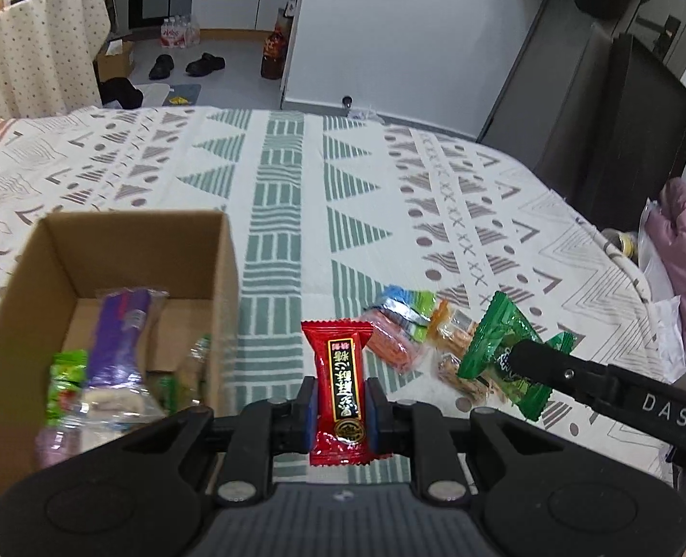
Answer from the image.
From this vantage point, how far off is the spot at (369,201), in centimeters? 42.9 centimeters.
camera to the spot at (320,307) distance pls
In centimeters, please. Maybe 31.8 centimeters.
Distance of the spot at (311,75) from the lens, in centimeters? Approximately 132.8 centimeters.
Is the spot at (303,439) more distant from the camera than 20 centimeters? No
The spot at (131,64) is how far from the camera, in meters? Approximately 1.518 meters.
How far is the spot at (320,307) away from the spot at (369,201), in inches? Roughly 6.8 inches.
